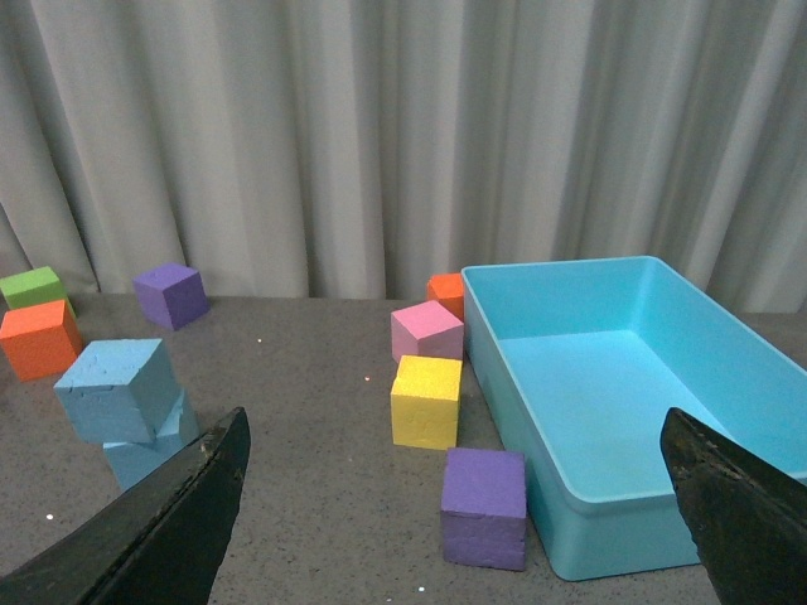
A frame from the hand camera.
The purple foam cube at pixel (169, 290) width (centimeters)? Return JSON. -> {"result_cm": 8.4}
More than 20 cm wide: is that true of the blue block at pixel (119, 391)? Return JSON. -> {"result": false}
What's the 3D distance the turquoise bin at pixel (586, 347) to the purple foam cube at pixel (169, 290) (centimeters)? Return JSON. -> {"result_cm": 51.3}
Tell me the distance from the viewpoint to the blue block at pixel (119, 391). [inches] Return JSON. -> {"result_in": 14.2}
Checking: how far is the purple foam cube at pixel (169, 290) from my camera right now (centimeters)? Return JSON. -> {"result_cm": 61.8}
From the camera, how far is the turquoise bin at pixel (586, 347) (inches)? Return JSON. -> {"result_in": 23.6}
